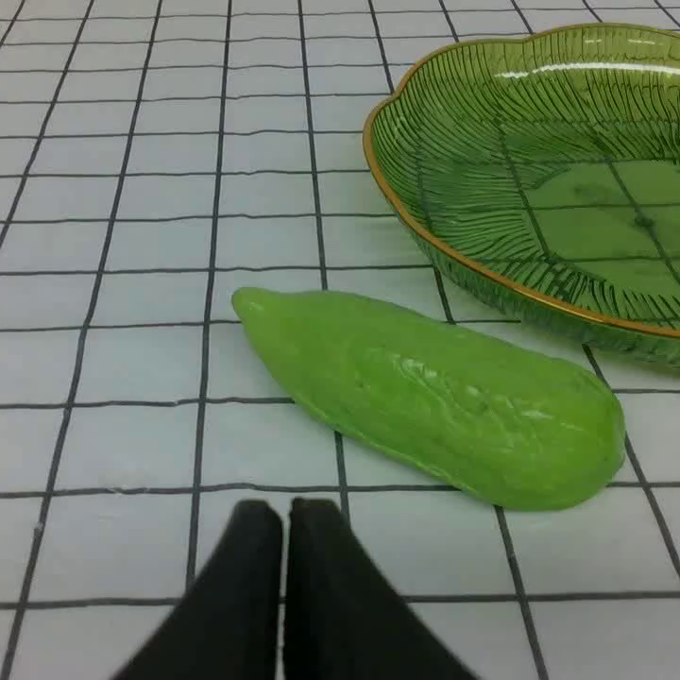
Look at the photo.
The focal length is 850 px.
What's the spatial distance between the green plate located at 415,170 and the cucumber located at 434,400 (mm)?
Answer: Somewhere around 173mm.
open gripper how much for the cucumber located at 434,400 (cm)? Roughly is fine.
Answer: Probably around 5cm.
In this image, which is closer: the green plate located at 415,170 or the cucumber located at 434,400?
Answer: The closer one is the cucumber.
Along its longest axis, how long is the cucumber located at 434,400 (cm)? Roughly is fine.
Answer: close to 12cm
